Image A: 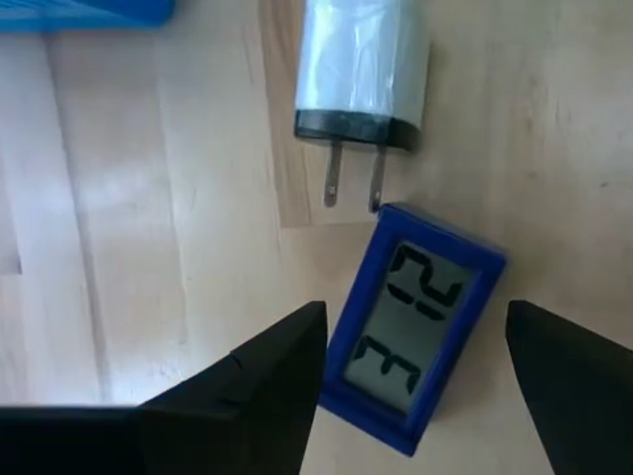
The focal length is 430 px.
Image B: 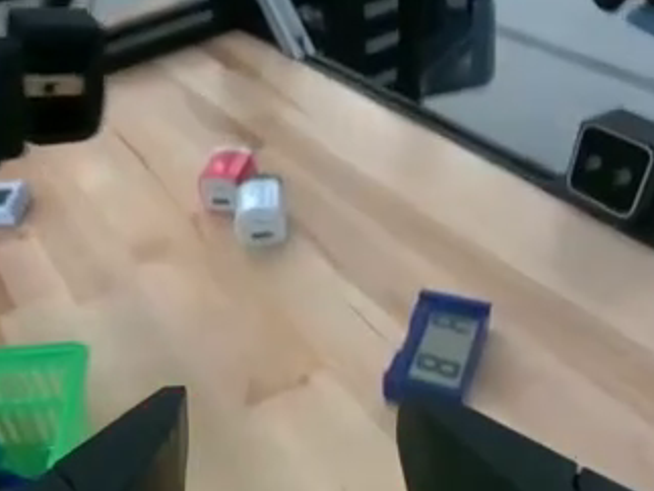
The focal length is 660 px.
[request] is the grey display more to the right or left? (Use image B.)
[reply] Right.
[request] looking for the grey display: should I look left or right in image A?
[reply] Right.
